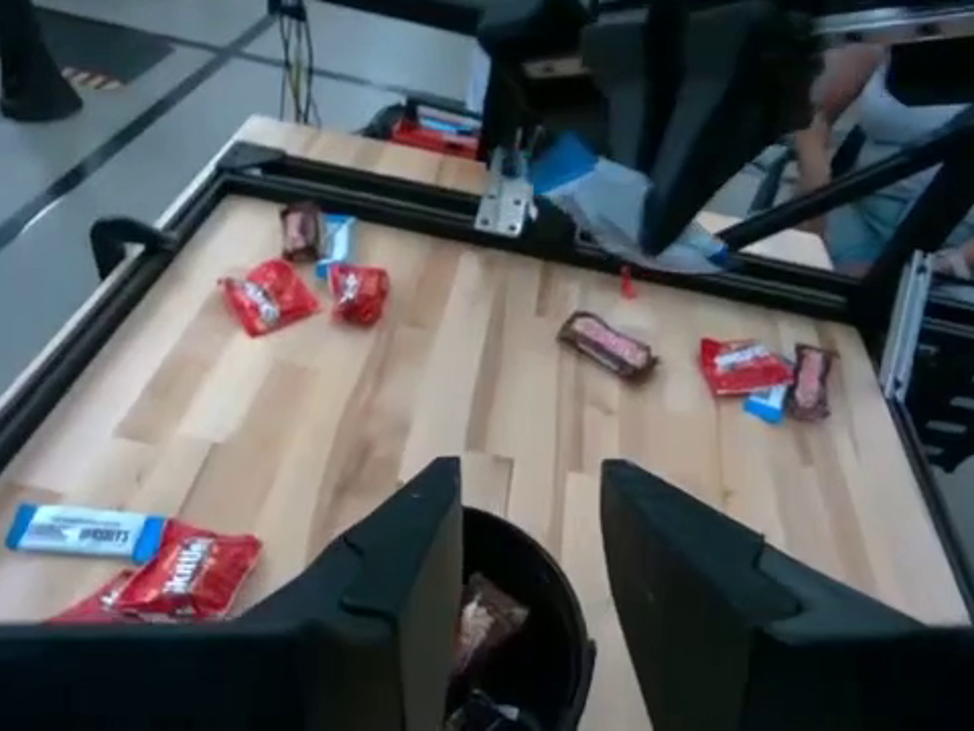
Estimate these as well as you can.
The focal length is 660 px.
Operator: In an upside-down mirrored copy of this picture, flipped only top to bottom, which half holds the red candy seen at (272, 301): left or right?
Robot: left
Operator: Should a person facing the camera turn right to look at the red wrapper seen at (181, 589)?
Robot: yes
